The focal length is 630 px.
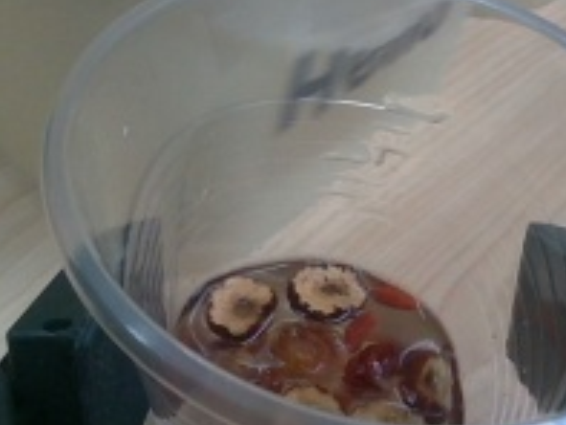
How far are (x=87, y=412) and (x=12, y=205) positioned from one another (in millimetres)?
124

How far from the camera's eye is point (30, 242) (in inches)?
6.67

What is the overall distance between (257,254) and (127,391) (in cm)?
9.6

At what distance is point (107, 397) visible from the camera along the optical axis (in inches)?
2.90

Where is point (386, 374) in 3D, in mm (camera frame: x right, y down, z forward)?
(16, 25, 96)

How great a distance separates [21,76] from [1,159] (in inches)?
2.15

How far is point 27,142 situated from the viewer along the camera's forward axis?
16.6cm

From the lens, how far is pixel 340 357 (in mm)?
97

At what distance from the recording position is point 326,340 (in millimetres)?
99

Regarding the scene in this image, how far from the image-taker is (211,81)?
10.6cm

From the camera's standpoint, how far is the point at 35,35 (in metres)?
0.12

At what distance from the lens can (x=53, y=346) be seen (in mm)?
66

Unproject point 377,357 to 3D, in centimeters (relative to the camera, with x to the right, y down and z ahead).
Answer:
(1.5, 2.3, 9.8)

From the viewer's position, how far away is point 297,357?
0.10 metres

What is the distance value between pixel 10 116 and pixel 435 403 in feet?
0.42

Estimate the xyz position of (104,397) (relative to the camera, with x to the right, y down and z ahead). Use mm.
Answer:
(-21, 22, 73)
